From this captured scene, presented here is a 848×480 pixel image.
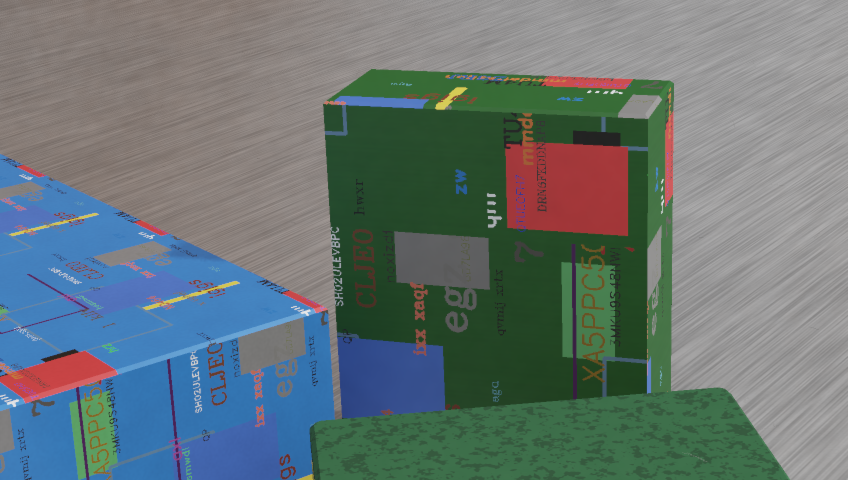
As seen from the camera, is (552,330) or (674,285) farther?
(674,285)

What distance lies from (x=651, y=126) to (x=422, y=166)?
0.052m

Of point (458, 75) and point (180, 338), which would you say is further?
point (458, 75)

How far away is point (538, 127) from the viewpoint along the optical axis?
36.9 cm

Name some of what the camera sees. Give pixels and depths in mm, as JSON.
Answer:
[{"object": "box", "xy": [499, 238], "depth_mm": 381}]

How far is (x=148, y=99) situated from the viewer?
76.4 centimetres

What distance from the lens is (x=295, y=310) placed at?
1.209 feet

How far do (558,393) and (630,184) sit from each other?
0.054m

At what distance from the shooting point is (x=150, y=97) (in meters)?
0.767

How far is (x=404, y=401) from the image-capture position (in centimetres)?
40.2

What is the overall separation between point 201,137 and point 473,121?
1.126 feet

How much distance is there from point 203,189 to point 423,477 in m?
0.325

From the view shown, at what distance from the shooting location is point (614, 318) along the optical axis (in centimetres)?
37.9

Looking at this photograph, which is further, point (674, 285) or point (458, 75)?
point (674, 285)

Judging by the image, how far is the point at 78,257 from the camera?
407 millimetres

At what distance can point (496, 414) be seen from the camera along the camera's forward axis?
34.9cm

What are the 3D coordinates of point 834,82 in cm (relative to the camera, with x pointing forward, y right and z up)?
(74.5, 18.0, 6.9)

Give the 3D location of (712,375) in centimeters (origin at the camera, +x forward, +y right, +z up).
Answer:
(45.6, 7.7, -3.6)
